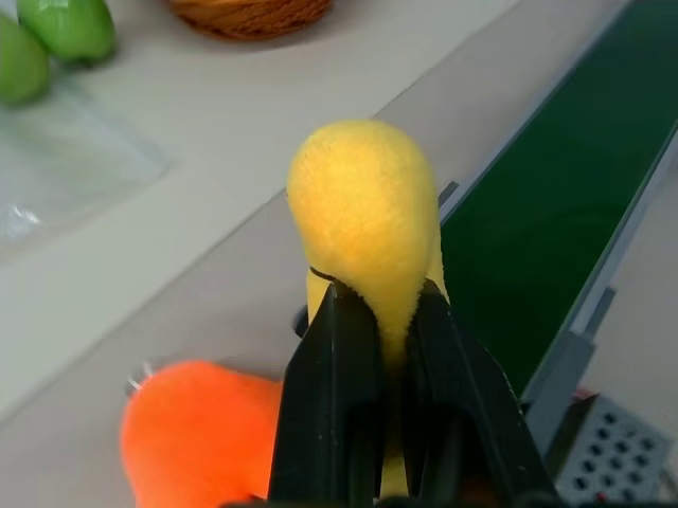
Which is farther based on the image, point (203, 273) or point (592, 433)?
point (203, 273)

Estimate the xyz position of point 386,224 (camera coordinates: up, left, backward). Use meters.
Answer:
(0.005, -0.008, -0.068)

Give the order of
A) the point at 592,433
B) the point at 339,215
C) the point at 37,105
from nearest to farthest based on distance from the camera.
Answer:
the point at 339,215 → the point at 592,433 → the point at 37,105

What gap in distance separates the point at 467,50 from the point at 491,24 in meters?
0.061

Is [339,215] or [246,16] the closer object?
[339,215]

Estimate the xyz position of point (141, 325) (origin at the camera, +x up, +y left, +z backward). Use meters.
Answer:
(-0.045, 0.127, -0.269)

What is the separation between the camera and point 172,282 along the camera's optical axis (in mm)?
287

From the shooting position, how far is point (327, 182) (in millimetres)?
73

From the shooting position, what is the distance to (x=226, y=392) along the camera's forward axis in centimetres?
20.5

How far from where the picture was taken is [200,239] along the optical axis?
0.305 metres

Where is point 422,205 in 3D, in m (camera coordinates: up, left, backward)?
(0.009, -0.014, -0.072)

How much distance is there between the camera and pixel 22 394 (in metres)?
0.245

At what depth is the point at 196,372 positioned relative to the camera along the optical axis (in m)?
0.213

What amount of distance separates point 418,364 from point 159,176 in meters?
0.325

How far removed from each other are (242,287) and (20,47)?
0.272m

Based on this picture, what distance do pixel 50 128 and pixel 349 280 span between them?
0.395m

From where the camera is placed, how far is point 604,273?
21.2 cm

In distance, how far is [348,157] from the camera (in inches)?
2.89

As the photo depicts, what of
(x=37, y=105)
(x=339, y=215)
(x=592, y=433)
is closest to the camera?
(x=339, y=215)

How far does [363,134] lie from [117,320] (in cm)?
25.3

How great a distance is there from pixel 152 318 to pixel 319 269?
0.232 meters

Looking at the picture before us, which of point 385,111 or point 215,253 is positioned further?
point 385,111

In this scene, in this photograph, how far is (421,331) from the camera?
6.5cm
